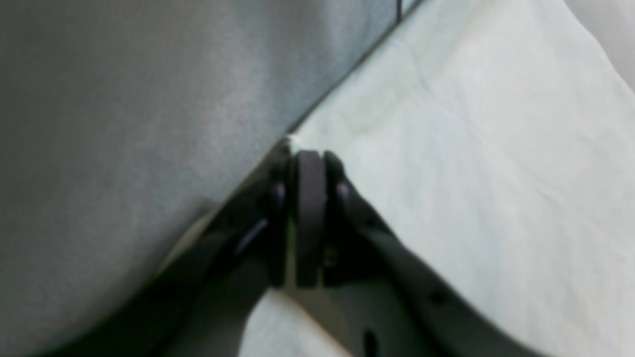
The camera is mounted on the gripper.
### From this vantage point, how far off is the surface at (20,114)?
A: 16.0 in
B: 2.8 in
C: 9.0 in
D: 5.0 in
D: 5.0 in

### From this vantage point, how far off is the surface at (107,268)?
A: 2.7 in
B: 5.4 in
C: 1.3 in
B: 5.4 in

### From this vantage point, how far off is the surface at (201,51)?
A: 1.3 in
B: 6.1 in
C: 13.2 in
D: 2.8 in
B: 6.1 in

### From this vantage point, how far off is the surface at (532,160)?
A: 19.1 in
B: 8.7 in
B: 8.7 in

